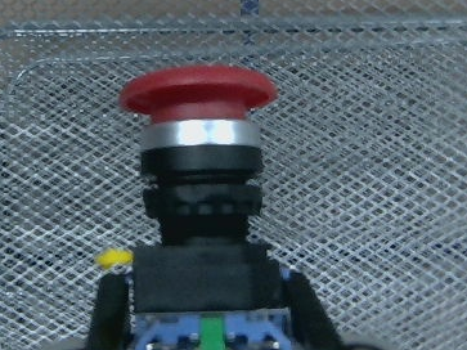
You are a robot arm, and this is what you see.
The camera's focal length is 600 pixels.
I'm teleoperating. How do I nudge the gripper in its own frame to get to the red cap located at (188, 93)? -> left: 0.4cm, up: 5.7cm, forward: 1.0cm
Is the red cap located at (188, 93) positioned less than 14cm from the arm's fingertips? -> yes
